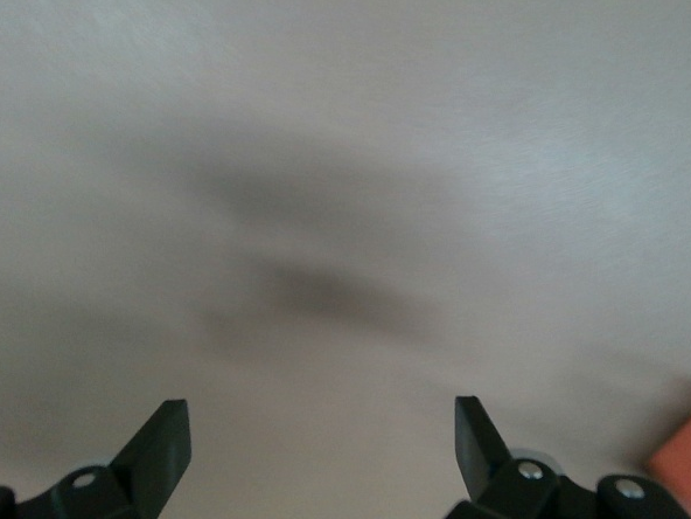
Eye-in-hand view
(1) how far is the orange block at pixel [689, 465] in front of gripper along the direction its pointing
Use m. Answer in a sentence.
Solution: Projected onto the approach axis, the distance from the fingertips to the orange block at pixel [689, 465] comes to 0.062 m.
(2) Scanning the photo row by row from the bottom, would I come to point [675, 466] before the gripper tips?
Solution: Yes.
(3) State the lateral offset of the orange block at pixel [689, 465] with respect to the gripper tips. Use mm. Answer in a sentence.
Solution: I need to move sideways to line up with the orange block at pixel [689, 465], and the move is 187 mm right.
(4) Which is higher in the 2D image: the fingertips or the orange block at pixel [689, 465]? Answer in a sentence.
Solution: The fingertips are higher in the 2D image.
